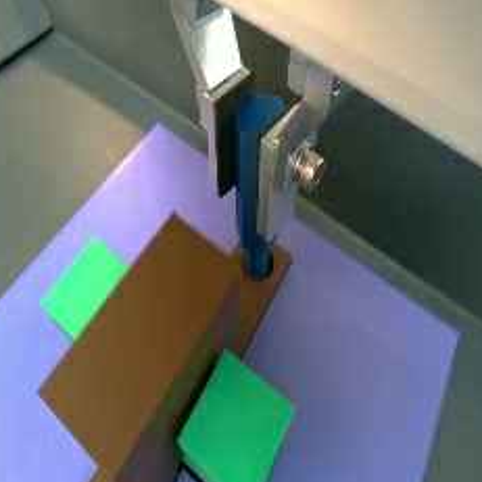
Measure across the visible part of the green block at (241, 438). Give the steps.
Real span: about 3.0 cm
Edge pixels: (192, 412), (275, 456)
Apparent span = sqrt((275 - 192)^2 + (456 - 412)^2) = 94 px
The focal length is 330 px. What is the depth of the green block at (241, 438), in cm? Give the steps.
Depth = focal length * real span / apparent span = 330 * 3.0 / 94 = 10.5 cm
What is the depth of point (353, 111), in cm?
24.0
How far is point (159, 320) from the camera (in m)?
0.10
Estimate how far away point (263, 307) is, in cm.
18.2
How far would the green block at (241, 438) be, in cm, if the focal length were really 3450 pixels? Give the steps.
Depth = focal length * real span / apparent span = 3450 * 3.0 / 94 = 110.1 cm
